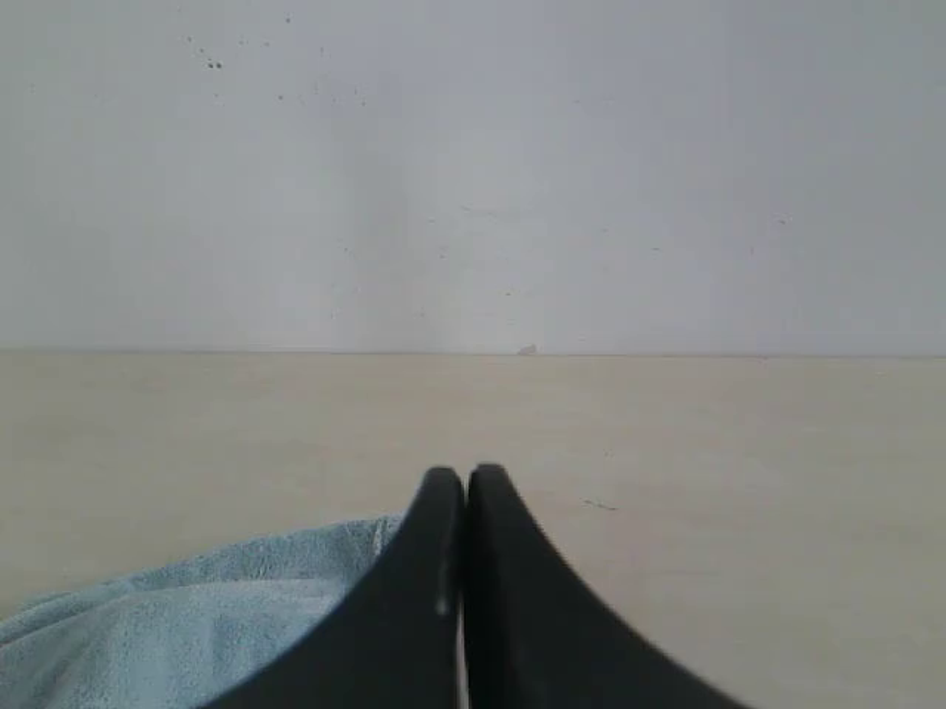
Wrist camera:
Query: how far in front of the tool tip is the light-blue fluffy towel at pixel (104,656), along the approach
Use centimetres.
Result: around 20.0 centimetres
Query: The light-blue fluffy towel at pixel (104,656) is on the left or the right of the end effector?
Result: left
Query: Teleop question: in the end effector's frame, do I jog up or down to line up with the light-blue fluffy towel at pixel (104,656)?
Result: down
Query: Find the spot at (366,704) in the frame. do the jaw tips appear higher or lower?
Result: higher
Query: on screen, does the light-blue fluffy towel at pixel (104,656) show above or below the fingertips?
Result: below
